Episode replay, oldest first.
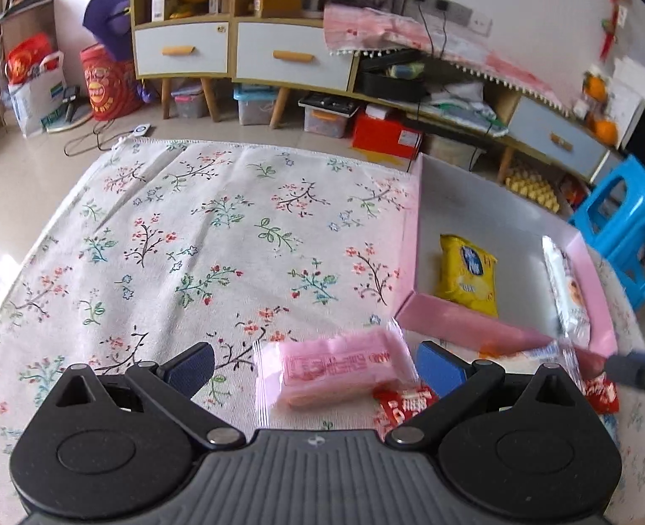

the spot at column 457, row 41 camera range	28.2 inches
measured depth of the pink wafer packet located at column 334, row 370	6.8 inches
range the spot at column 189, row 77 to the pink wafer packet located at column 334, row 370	41.6 inches
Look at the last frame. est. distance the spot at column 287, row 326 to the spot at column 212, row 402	2.9 inches
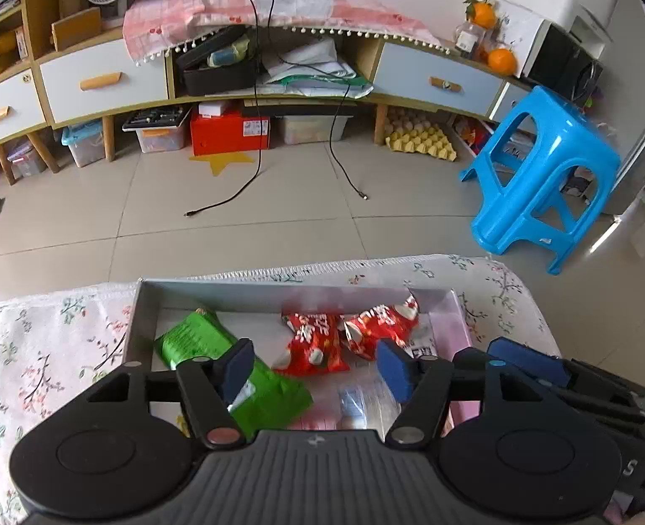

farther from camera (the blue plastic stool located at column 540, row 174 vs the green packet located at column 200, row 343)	the blue plastic stool
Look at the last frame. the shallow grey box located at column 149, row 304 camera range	7.9 inches
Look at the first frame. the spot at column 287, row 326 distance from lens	8.4 inches
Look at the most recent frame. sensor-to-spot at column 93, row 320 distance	8.1 inches
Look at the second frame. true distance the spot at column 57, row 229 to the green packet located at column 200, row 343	30.3 inches
